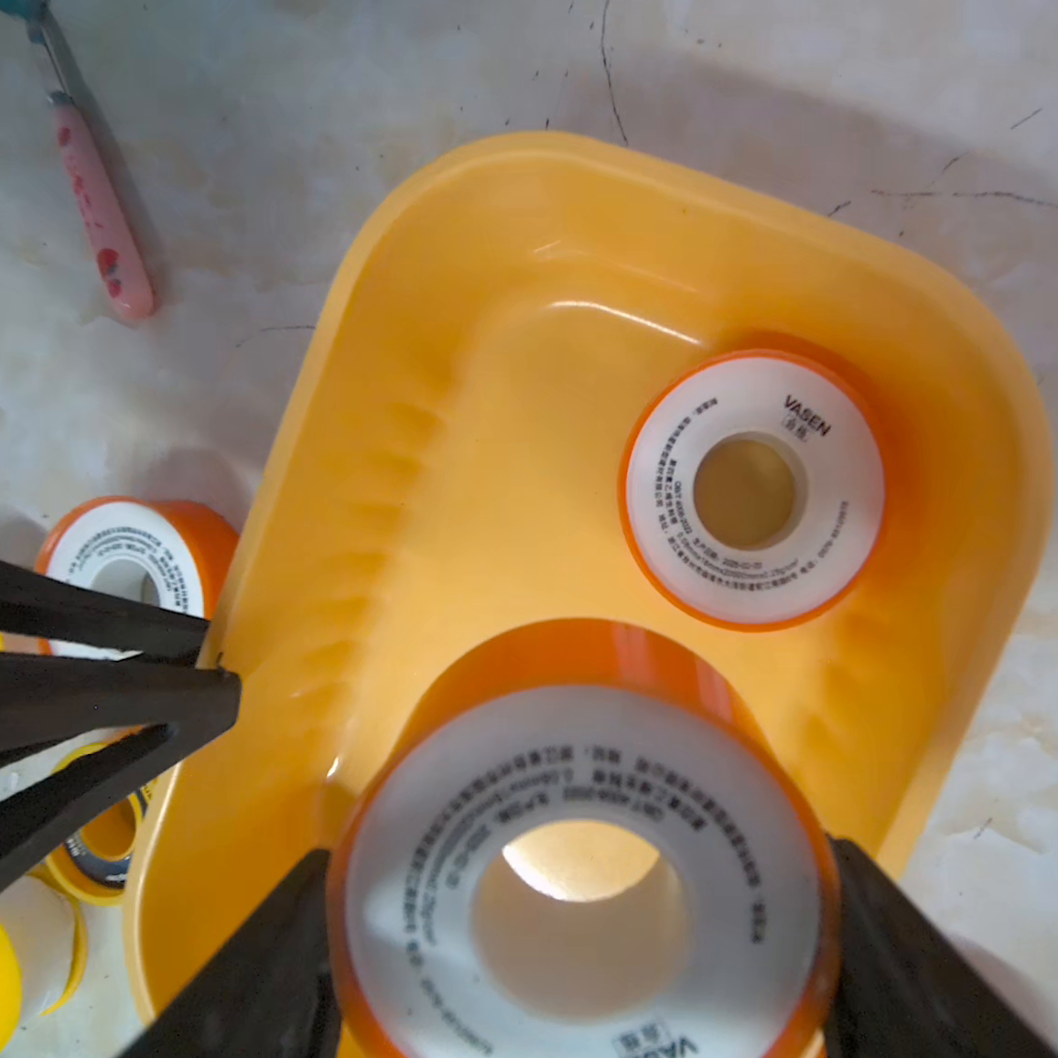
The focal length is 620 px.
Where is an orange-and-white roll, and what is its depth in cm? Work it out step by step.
Position in the image: (471, 844)
Endpoints: (334, 858), (832, 858)
Apparent span = 832 - 334 = 498 px
Real span ≈ 6.0 cm
Depth = focal length · real span / apparent span = 620 · 6.0 / 498 = 7.5 cm
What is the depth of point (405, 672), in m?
0.217
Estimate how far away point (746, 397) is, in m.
0.174
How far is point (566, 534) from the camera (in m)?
0.206
